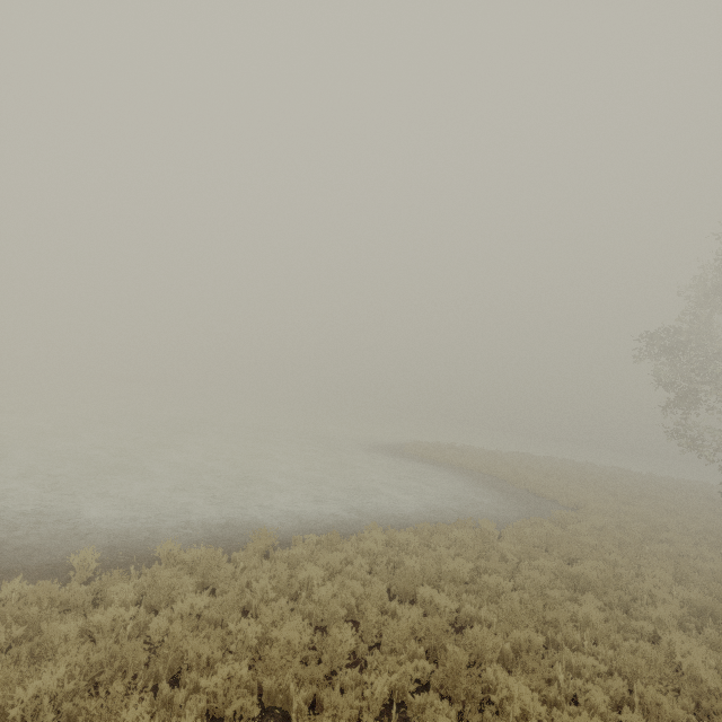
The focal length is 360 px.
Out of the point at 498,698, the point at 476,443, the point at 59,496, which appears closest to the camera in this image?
the point at 498,698

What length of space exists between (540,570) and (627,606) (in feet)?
6.48

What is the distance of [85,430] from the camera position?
21.0 meters

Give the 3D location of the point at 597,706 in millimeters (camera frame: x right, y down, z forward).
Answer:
(3568, 5219, 5449)

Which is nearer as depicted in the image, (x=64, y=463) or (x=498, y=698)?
(x=498, y=698)

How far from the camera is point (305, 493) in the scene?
15.1m

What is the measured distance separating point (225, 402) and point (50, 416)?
32.3 meters

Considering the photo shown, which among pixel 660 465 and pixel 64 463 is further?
pixel 660 465

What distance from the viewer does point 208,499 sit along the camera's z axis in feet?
42.2

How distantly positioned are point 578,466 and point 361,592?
3234cm

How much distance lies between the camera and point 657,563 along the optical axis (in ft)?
36.9

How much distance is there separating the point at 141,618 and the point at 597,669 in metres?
7.76

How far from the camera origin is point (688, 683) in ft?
20.1

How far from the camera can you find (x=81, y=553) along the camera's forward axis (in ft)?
23.5

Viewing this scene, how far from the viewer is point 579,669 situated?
6336 mm

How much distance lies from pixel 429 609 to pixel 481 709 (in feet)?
7.03

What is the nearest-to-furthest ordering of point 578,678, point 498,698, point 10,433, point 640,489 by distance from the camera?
point 498,698, point 578,678, point 10,433, point 640,489

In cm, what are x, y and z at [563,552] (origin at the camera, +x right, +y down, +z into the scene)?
(627, 592, 1117)

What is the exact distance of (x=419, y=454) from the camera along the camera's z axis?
28.3 meters

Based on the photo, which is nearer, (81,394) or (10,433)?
(10,433)

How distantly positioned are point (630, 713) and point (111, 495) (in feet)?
45.5
